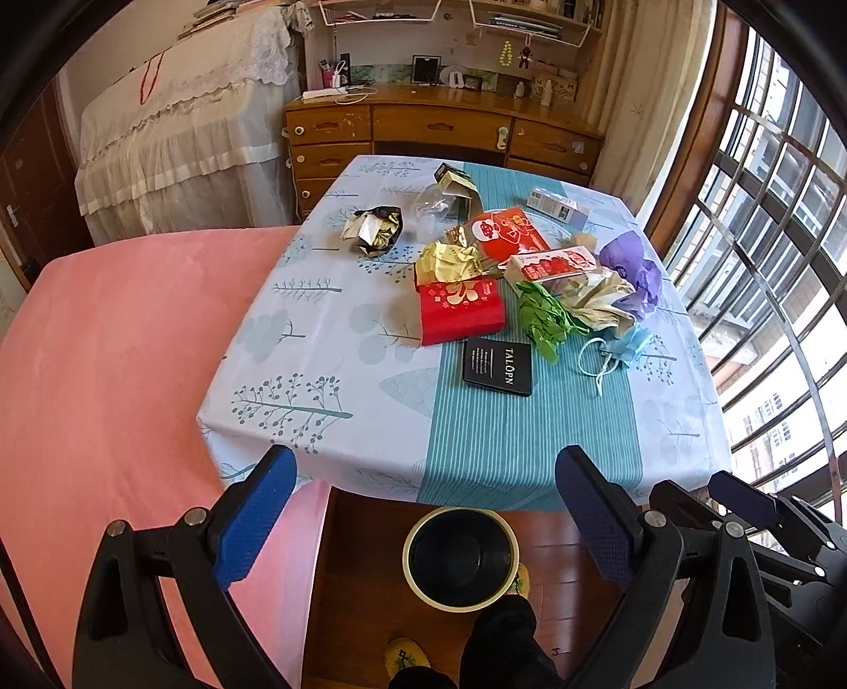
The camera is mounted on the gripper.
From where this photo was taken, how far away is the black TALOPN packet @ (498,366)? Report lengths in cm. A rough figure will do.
33 centimeters

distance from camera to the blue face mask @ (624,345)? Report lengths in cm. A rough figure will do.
34 centimeters

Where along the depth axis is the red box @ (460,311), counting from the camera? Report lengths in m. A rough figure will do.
0.34 meters

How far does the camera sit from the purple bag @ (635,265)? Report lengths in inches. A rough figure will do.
16 inches

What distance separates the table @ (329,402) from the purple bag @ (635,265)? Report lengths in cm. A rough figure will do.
46 centimeters

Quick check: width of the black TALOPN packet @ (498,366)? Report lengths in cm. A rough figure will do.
7 centimeters

